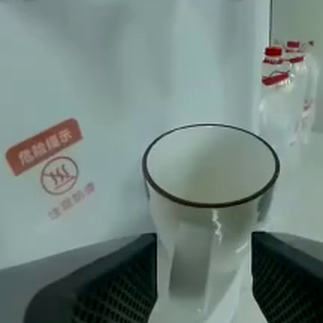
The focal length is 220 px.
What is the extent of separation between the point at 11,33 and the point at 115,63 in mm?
55

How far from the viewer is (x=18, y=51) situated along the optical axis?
0.264 ft

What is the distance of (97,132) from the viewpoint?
12.3cm

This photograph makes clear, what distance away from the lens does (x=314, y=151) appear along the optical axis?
1122mm

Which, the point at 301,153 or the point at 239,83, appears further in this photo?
the point at 301,153

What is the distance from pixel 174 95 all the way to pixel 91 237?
110 millimetres

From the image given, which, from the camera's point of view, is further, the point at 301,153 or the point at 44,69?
the point at 301,153

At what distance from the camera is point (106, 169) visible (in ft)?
0.442

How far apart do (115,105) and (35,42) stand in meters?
0.054

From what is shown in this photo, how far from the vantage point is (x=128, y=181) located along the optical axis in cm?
15.0

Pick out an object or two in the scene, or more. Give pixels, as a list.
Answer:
- clear cup (207, 194)

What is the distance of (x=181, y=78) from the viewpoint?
0.530 ft

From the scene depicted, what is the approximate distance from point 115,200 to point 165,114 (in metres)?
0.068

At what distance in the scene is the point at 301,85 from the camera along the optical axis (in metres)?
0.793

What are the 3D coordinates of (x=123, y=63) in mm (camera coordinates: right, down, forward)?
(-23, -55, 121)

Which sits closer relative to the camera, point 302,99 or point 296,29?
point 302,99

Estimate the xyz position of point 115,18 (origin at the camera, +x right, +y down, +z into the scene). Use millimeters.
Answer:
(-27, -75, 107)

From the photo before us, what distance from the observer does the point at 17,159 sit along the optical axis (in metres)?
0.094
